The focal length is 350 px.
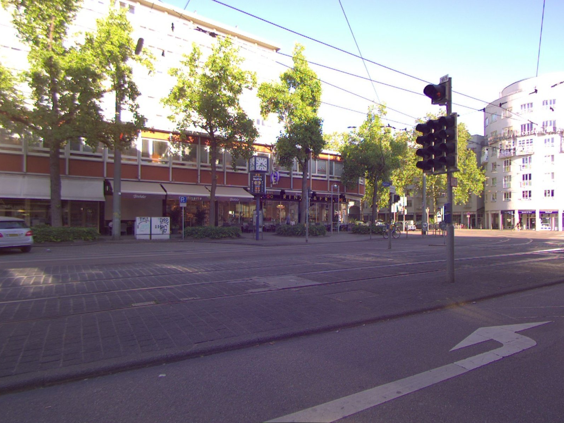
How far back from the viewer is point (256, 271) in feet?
28.3

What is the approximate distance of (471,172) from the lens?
61.6 meters

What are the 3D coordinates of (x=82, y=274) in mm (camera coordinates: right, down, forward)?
(-4557, 1379, 8147)

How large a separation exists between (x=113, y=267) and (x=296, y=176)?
25.7m

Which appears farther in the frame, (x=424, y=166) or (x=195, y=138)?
(x=195, y=138)

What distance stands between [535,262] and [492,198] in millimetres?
61293

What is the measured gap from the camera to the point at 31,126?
67.3ft

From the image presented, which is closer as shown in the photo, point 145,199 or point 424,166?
point 424,166

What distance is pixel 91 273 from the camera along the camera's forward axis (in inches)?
323

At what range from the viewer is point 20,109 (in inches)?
794

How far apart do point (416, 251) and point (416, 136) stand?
7.50 meters

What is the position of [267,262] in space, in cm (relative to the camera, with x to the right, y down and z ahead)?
(-45, 146, 1050)

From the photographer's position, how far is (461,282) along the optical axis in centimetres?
708

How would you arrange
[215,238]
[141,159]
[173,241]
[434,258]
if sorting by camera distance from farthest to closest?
[141,159], [215,238], [173,241], [434,258]

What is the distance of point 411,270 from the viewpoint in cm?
902

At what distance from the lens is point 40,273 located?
27.3 feet

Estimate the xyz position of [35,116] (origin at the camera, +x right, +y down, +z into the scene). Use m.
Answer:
(-13.50, -4.98, 19.64)

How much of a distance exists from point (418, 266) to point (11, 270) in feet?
34.4

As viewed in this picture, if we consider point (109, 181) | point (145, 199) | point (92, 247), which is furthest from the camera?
point (145, 199)

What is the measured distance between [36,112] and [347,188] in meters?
27.6

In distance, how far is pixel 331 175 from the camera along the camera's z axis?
38.7m

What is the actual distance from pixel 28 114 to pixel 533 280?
82.6 feet

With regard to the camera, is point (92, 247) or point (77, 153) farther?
point (77, 153)
